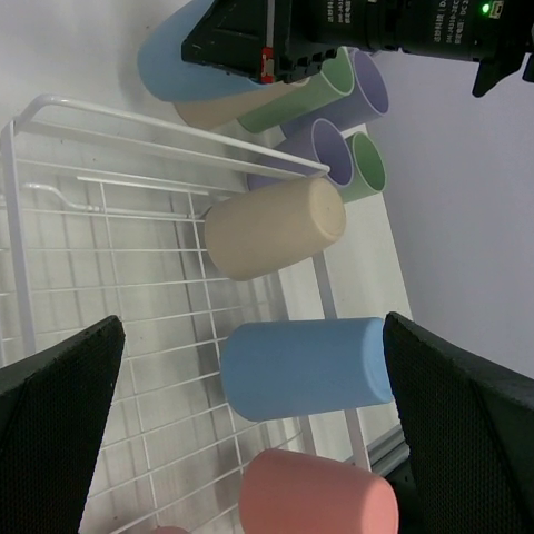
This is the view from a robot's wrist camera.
Prompt: If a flash went off at the camera, which object would its light reach last, the blue cup at (284,367) or the green cup at (276,111)?
Response: the green cup

Prompt: When rendering a z-buffer whose values increase with distance from the camera, which has the larger value, the blue cup at (284,367) or the green cup at (276,111)?
Response: the green cup

